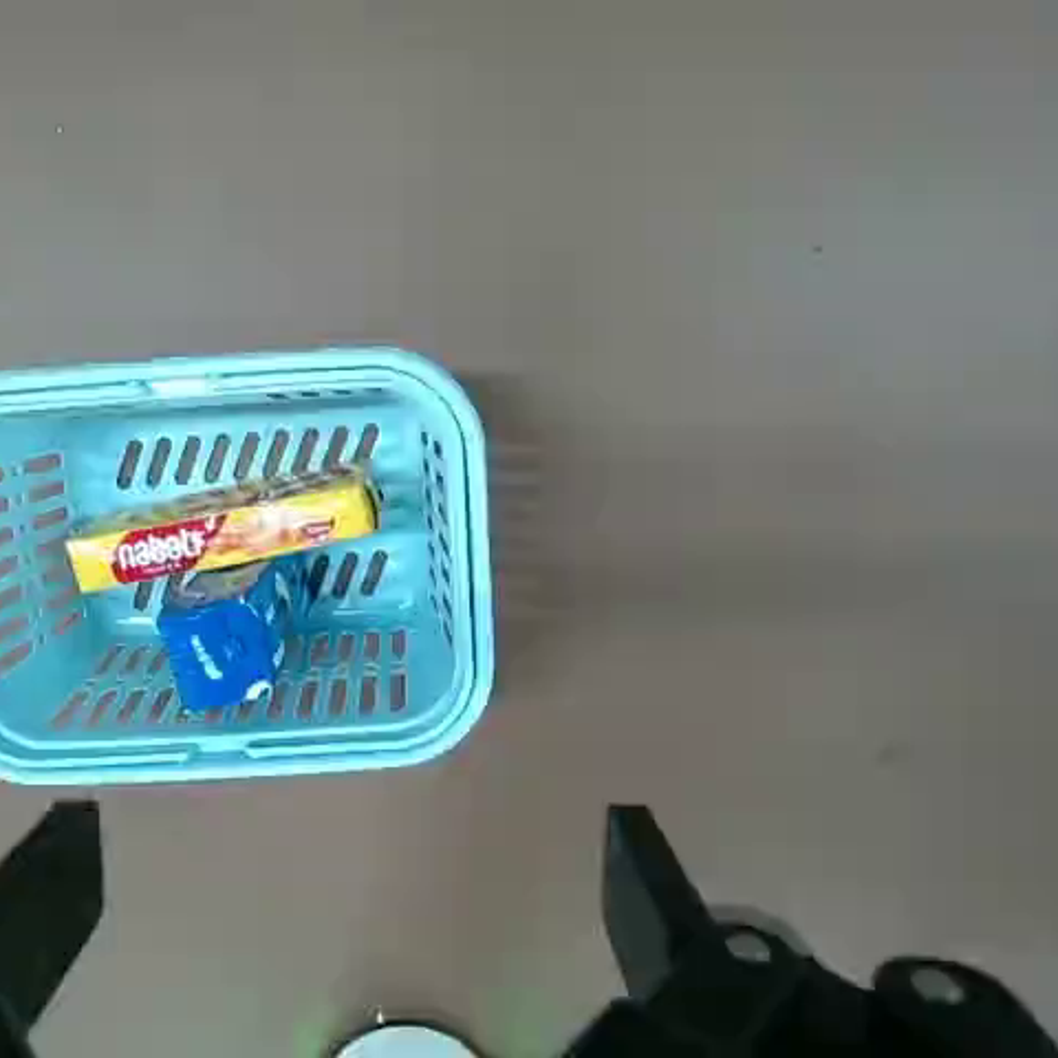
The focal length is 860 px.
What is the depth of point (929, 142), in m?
0.583
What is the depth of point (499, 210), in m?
0.596
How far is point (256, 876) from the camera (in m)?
0.706
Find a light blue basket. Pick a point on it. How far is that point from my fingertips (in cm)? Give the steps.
Where the fingertips would meet: at (357, 818), depth ≈ 15.6 cm
Light blue basket: at (49, 682), depth ≈ 56.6 cm
Forward = object depth - fingertip depth = 56.6 - 15.6 = 41.0 cm
Right of the fingertips ≈ -22.6 cm
Down from the fingertips ≈ 4.3 cm
Distance = sqrt(forward^2 + right^2 + down^2) = sqrt(41.0^2 + (-22.6)^2 + 4.3^2) = 47.0 cm
